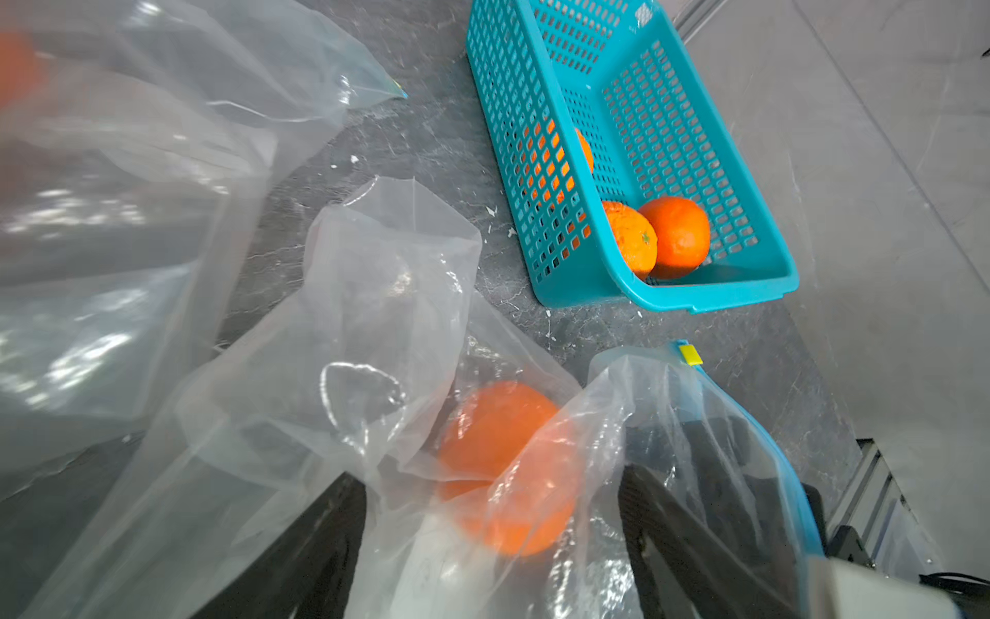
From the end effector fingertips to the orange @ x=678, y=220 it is 30.1 centimeters.
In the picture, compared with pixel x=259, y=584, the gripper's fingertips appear higher.
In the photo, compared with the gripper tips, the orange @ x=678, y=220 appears higher.
